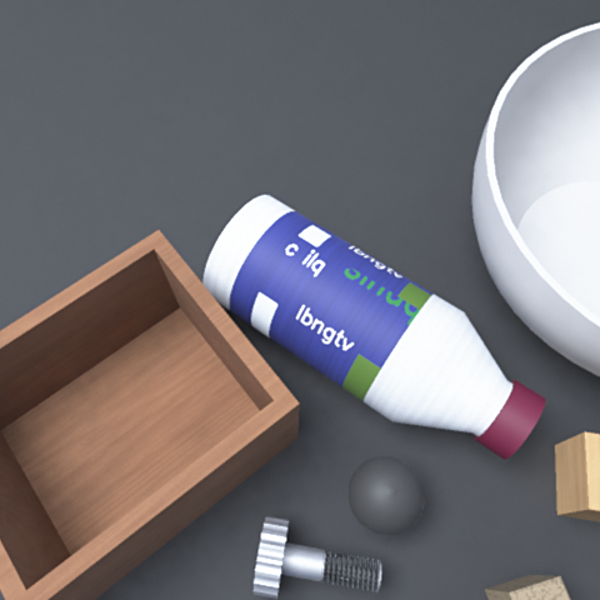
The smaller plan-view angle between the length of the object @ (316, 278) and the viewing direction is 56 deg.
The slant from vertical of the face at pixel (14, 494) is 0 deg.
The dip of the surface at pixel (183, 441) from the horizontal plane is 0 deg.
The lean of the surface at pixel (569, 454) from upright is 0 deg.
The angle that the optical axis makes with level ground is 65 deg.
